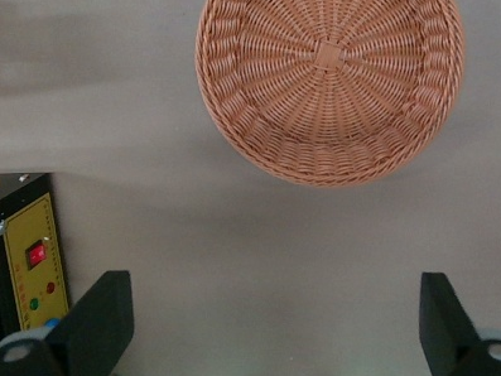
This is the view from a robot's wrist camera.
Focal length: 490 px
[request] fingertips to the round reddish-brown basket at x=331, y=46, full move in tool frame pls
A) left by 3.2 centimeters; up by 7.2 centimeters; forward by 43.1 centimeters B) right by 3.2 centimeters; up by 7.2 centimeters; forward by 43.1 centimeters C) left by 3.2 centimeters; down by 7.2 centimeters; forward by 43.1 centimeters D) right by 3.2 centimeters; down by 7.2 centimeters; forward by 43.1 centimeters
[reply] B
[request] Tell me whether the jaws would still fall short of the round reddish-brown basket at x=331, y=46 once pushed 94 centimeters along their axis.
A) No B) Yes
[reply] A
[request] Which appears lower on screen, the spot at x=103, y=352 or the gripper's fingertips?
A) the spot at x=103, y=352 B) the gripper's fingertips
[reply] A
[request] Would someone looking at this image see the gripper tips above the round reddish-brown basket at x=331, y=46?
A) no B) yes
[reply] A
